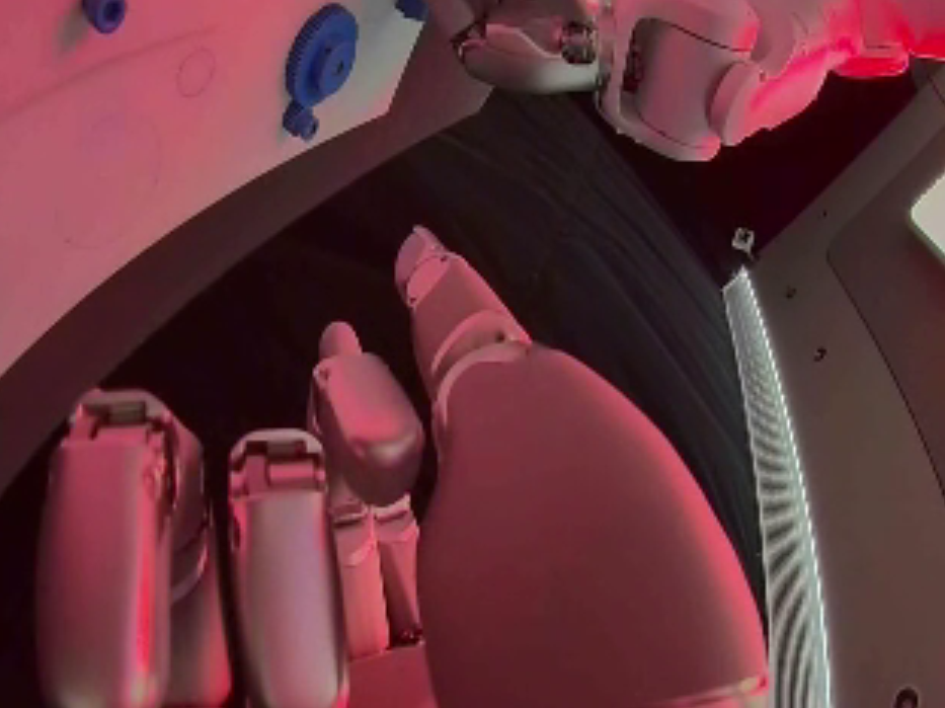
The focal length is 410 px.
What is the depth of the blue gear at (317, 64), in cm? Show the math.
Actual span ≈ 5.6 cm
Edges: (300, 100), (345, 10)
Span in pixels = sqrt((345 - 300)^2 + (100 - 10)^2) = 101 px
Distance from the camera = focal length * actual span / span in pixels = 410 * 5.6 / 101 = 22.7 cm
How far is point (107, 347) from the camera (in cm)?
22.2
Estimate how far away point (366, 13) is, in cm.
24.6
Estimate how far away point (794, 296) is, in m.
1.995
